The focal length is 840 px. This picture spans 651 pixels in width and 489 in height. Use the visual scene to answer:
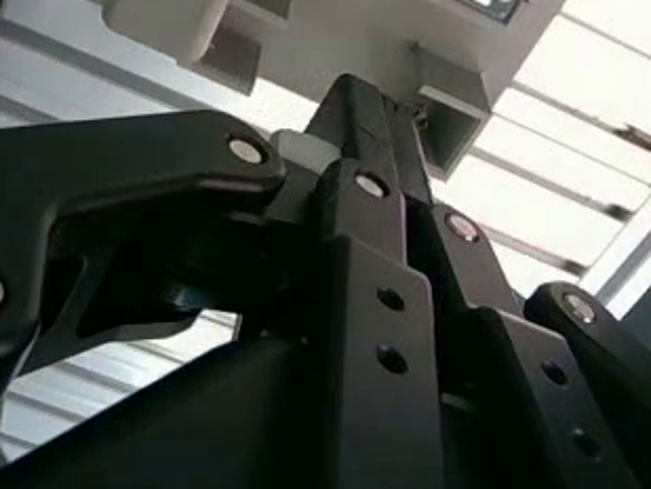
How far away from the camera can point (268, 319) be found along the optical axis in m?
0.11

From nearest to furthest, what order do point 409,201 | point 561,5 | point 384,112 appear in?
1. point 409,201
2. point 384,112
3. point 561,5

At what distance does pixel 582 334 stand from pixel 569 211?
32.6cm

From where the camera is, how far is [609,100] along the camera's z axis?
1.269 feet

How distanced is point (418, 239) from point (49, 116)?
1.034 feet

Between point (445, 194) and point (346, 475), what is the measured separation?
1.177 ft

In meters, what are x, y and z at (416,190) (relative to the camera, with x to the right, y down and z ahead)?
(0.015, -0.009, 0.136)

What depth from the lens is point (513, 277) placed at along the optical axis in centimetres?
45.0

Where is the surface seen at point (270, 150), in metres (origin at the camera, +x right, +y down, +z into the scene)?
(-0.008, -0.013, 0.117)

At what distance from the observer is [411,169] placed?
0.469 feet

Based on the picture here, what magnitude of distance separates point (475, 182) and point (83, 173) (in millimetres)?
340

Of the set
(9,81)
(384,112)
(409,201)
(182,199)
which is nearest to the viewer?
(182,199)

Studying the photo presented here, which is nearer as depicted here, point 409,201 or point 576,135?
point 409,201

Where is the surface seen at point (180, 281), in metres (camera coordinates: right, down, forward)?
(-0.019, 0.005, 0.109)

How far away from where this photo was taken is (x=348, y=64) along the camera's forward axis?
37.1 centimetres

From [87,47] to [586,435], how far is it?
0.34 metres

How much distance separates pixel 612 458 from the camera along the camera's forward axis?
8.6 centimetres

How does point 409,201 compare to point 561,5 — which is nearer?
point 409,201

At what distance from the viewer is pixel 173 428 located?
0.07 meters

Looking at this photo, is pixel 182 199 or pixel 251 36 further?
pixel 251 36

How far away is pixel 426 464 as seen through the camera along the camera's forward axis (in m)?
0.07

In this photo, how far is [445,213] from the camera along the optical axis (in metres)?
0.13

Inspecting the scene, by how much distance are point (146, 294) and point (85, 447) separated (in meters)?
0.04
